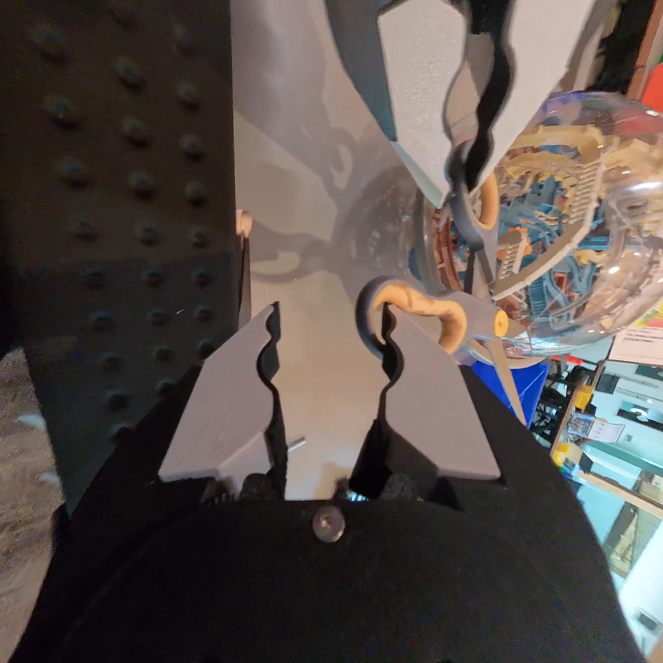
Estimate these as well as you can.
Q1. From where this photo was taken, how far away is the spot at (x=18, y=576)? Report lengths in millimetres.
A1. The spot at (x=18, y=576) sits about 805 mm away.

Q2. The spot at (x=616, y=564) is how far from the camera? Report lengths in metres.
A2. Its depth is about 4.843 m.

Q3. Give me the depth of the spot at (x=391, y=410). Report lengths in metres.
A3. About 0.076 m from the camera.

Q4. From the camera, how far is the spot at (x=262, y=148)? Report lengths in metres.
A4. Approximately 0.180 m.

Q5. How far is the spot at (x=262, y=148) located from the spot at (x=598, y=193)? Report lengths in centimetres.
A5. The distance is about 20.7 cm.

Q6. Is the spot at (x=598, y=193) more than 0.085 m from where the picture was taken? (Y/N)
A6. Y

